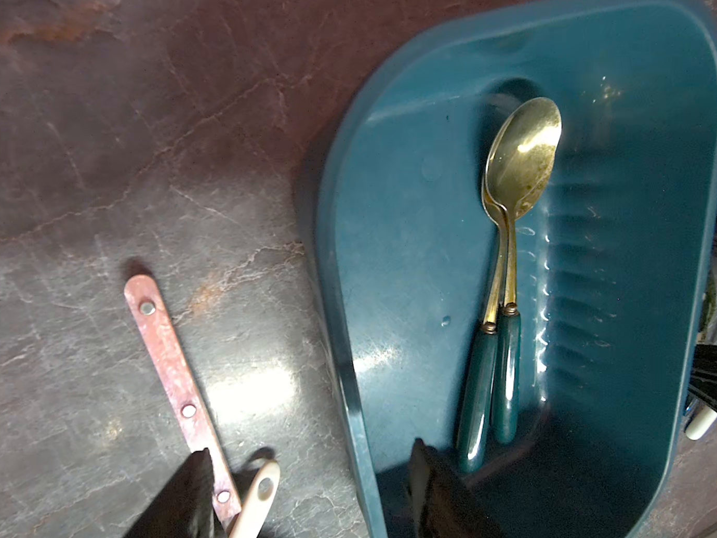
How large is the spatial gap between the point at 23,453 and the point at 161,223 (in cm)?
10.5

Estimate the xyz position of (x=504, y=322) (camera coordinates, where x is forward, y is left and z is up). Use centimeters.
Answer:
(21.1, -8.0, -2.8)

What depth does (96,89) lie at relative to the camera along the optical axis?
0.360ft

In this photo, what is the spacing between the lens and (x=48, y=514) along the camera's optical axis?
0.444 ft

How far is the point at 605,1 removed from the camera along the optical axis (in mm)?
112

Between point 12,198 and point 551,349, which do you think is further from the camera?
point 551,349

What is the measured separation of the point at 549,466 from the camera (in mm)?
243

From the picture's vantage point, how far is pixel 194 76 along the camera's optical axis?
0.12 metres

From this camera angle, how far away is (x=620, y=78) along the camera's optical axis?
0.16m

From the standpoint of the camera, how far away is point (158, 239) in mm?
129

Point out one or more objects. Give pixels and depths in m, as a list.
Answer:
- pink-handled spoon (174, 369): 0.135 m

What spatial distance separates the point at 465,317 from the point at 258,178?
0.14m

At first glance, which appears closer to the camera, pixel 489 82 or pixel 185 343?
pixel 185 343

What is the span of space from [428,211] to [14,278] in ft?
0.57

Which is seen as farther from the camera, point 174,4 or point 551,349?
point 551,349

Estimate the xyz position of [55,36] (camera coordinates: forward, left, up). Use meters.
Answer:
(0.101, 0.099, 0.071)

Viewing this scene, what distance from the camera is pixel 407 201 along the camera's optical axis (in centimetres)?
17.3
